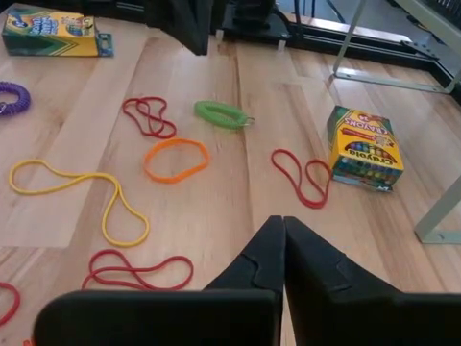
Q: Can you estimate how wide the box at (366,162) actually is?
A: 7.8 cm
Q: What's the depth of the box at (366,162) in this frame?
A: 32.5 cm
